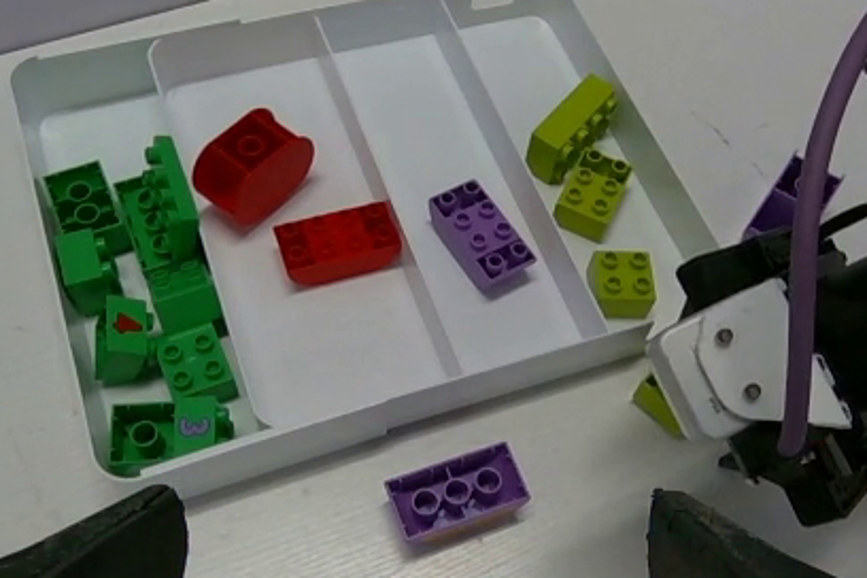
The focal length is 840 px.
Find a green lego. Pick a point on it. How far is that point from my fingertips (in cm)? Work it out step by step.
Where the fingertips would meet: pixel (412, 507), depth: about 14.9 cm
Green lego: pixel (579, 120), depth: about 48.6 cm
Ahead = object depth - fingertip depth = 48.6 - 14.9 = 33.7 cm
Right of the fingertips: about 8.5 cm
Down from the fingertips: about -18.8 cm
Total distance = sqrt(ahead^2 + right^2 + down^2) = sqrt(33.7^2 + 8.5^2 + (-18.8)^2) = 39.5 cm
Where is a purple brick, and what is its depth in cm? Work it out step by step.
Position in the image: (470, 224)
Opposite edges: (449, 191), (509, 276)
Apparent size = sqrt((509 - 449)^2 + (276 - 191)^2) = 104 px
Actual size: about 5.9 cm
Distance = focal length * actual size / apparent size = 840 * 5.9 / 104 = 47.7 cm
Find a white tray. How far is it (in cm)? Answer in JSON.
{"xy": [419, 92], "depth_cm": 52.5}
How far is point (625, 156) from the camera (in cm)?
51.7
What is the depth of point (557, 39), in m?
0.554
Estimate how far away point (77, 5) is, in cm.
51.7
